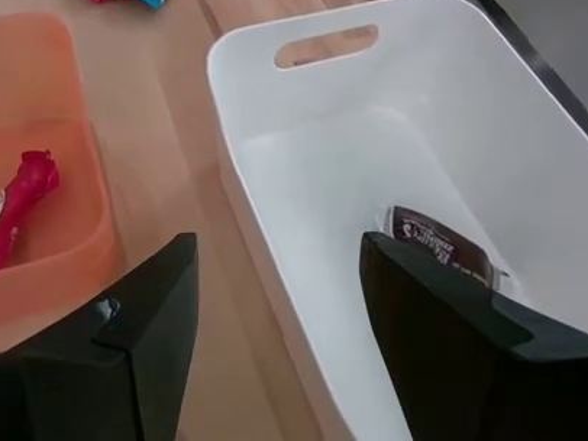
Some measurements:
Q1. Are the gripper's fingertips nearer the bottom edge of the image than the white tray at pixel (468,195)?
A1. Yes.

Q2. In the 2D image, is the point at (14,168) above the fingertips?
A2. Yes.

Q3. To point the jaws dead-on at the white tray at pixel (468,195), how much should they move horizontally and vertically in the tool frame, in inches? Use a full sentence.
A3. To center the white tray at pixel (468,195) on the tool axis, the gripper moves 4.3 in right and 1.7 in down.

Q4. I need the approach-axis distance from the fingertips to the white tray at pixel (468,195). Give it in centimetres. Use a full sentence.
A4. Ignoring sideways offset, the white tray at pixel (468,195) is ahead of the fingertips along the approach axis by 14.1 cm.

